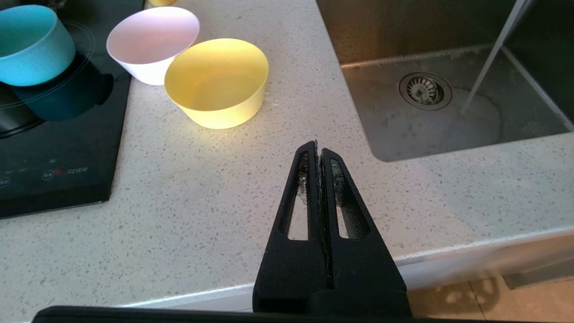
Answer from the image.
- Which one is closer up, the spot at (535, 208) or the spot at (113, 129)?
- the spot at (535, 208)
- camera to the spot at (372, 163) distance pls
(Unit: cm)
- about 31.9 cm
- Which is farther out, the spot at (278, 135) or the spot at (206, 284)?
- the spot at (278, 135)
